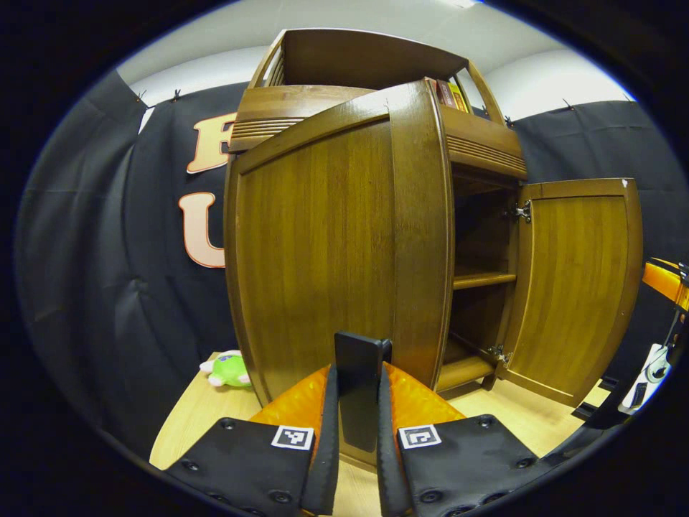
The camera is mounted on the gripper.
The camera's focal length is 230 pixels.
Of the point at column 475, row 105 and the point at column 484, row 294, the one farther from the camera is the point at column 475, row 105.
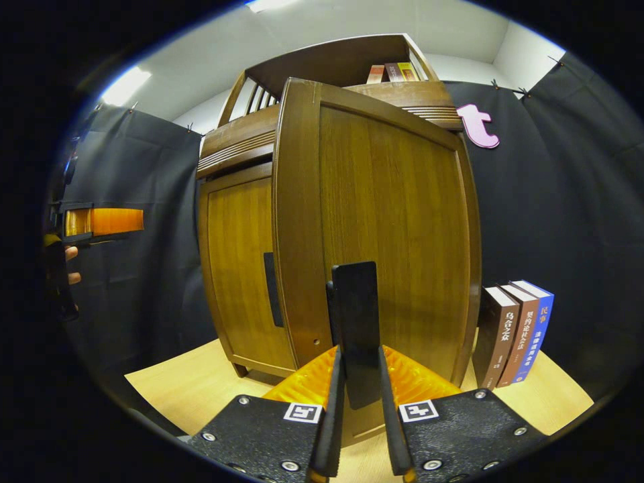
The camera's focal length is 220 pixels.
Of the point at column 439, row 208 and the point at column 315, row 269, the one farther from the camera is the point at column 439, row 208.
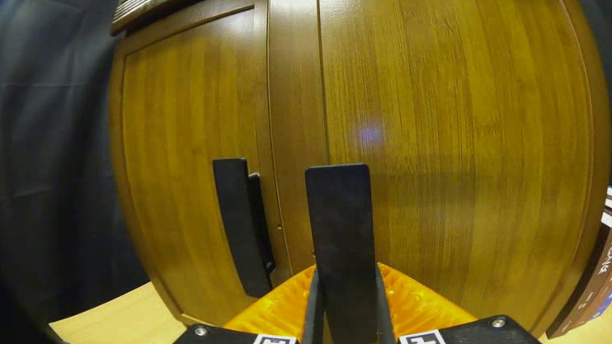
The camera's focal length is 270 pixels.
Of the point at column 322, row 181 and the point at column 313, row 53, the one farther from the camera is the point at column 313, row 53.
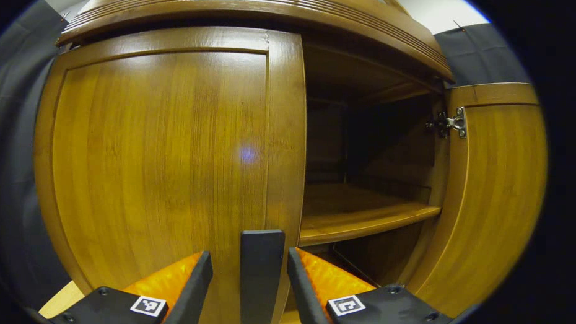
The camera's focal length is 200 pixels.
Of the point at column 222, row 285 and the point at column 387, row 223, the one farther from the camera is the point at column 387, row 223.
